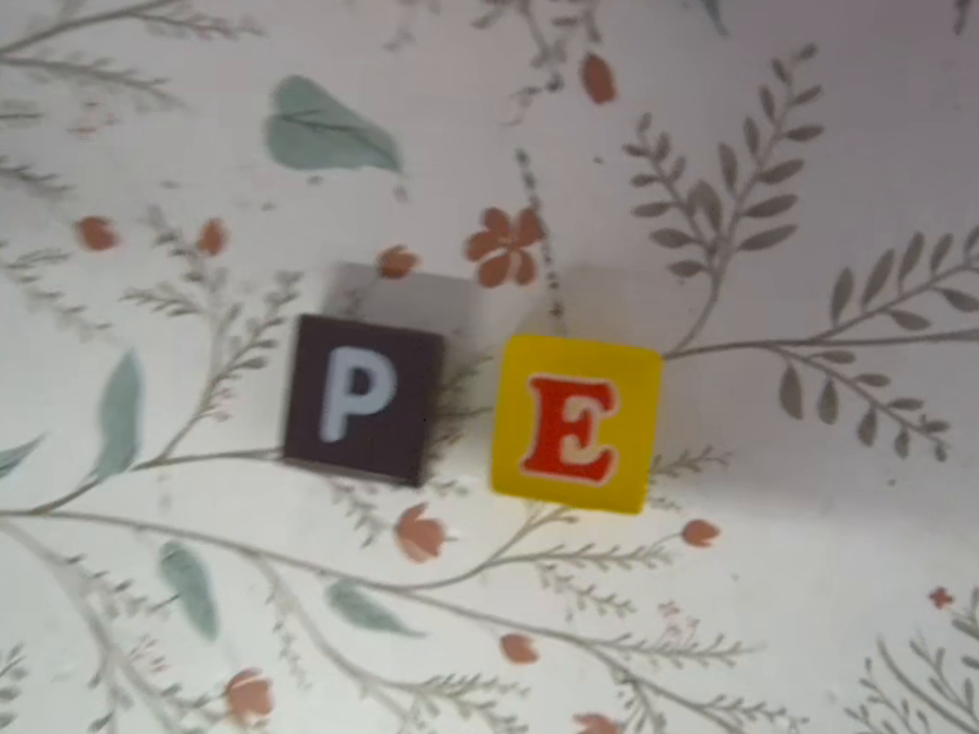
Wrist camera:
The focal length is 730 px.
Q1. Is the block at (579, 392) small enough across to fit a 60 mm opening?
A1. Yes.

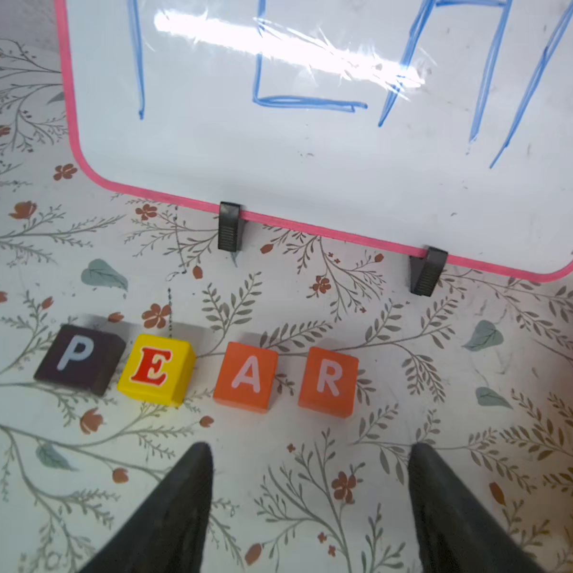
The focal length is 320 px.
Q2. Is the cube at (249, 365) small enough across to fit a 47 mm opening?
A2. Yes.

